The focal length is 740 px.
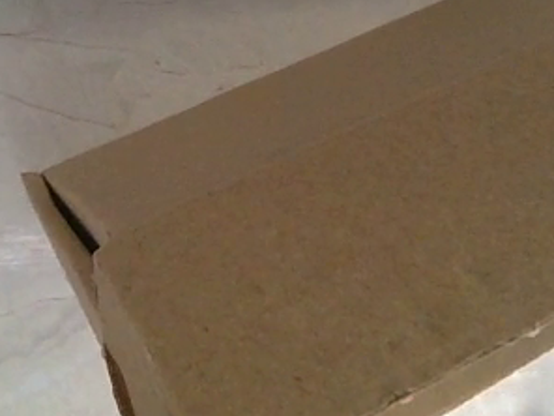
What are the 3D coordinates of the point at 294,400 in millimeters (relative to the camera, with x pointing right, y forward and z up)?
(2, 76, -20)

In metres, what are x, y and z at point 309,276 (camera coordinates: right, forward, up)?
(0.004, 0.087, -0.008)

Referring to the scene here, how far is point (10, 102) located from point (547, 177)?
17.5 centimetres

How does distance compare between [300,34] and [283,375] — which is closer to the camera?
[283,375]

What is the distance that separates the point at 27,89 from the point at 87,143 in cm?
2.7

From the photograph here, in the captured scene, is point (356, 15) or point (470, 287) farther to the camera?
point (356, 15)

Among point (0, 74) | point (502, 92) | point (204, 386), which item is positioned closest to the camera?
point (204, 386)

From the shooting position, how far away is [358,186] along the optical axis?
98 mm

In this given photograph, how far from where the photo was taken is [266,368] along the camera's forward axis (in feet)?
0.258

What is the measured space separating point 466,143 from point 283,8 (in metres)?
0.159

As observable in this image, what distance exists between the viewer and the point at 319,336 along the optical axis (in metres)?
0.082

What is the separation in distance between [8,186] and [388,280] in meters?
0.181

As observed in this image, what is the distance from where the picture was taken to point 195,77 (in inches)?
9.74

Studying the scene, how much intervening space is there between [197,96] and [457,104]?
0.151 m

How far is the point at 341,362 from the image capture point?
0.079 metres

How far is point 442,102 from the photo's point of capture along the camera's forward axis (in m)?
0.111

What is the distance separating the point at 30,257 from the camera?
251 mm

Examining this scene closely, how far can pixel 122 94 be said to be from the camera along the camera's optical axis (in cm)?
23.9

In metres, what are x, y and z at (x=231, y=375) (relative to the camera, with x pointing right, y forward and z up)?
(-0.005, 0.078, -0.018)

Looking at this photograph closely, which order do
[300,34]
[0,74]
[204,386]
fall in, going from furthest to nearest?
[300,34] > [0,74] > [204,386]

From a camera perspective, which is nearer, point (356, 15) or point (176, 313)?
point (176, 313)

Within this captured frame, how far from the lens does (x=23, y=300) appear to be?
0.257m
